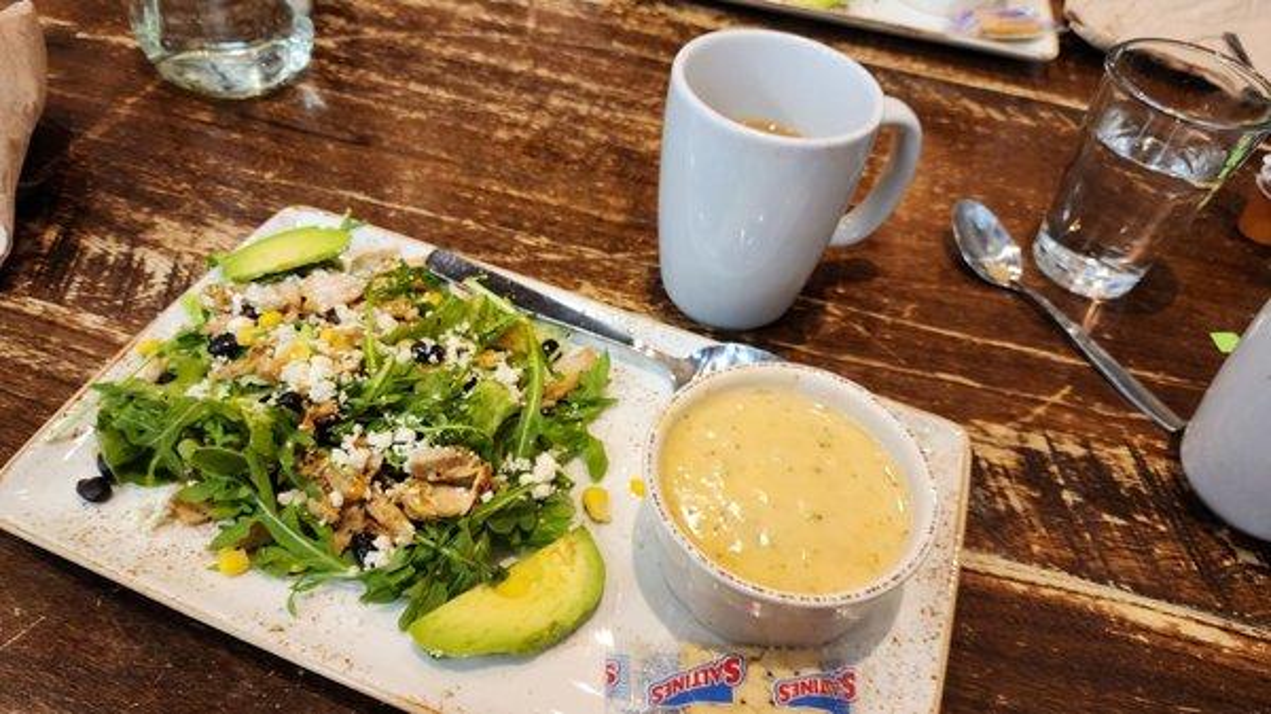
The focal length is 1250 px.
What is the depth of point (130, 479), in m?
0.422
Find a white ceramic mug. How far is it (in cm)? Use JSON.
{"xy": [767, 176], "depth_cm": 45.9}
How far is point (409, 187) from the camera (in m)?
0.579
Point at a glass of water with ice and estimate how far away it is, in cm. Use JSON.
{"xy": [1149, 159], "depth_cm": 54.9}
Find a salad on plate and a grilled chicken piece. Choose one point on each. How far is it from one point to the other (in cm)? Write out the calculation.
Salad on plate: at (373, 441), depth ≈ 43.0 cm
Grilled chicken piece: at (443, 484), depth ≈ 42.5 cm
Difference across the image ≈ 2.9 cm
Depth difference = 43.0 − 42.5 = 0.5 cm
Total distance = √(difference across the image² + depth difference²) = √(2.9² + 0.5²) = 2.9 cm
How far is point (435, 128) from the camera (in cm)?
61.5
